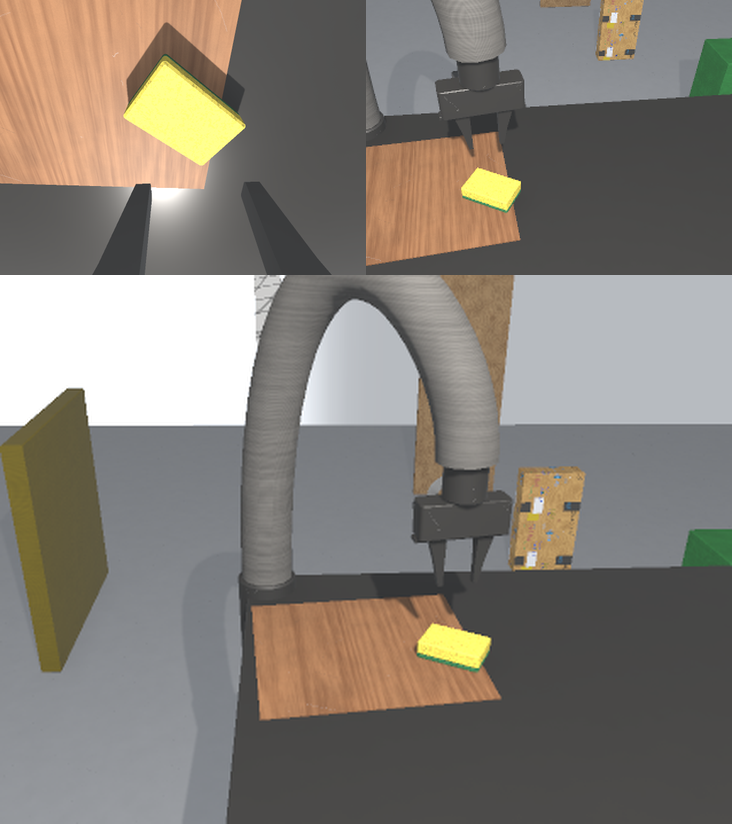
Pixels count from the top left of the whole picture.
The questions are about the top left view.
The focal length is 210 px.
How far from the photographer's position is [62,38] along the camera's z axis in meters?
0.152

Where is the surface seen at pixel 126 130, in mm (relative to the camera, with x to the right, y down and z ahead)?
(-54, -7, 198)

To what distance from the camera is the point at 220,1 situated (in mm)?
145

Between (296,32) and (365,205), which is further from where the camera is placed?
(365,205)

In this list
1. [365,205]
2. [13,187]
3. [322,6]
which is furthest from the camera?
[365,205]

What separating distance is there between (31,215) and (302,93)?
13.46 inches

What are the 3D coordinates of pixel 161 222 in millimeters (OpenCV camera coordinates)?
(-30, 118, 284)

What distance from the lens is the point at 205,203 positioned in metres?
0.265

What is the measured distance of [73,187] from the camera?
0.238 meters

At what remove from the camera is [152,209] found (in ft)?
0.876

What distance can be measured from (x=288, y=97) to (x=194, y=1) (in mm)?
114

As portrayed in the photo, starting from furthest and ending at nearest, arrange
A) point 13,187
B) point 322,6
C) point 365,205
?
point 365,205 → point 13,187 → point 322,6

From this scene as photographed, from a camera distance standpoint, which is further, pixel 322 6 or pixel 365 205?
pixel 365 205

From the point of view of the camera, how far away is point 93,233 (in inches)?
11.44

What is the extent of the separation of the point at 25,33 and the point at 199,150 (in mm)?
160

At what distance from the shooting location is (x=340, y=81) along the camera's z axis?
18.4 cm

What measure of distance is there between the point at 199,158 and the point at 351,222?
272 millimetres

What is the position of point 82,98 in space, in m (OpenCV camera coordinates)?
(-0.087, -0.034, 0.178)

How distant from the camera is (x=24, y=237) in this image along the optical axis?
288 millimetres

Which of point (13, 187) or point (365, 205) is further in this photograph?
point (365, 205)

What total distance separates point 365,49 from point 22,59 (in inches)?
10.66

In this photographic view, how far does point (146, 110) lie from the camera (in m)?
0.160

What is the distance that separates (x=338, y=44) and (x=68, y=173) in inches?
11.00
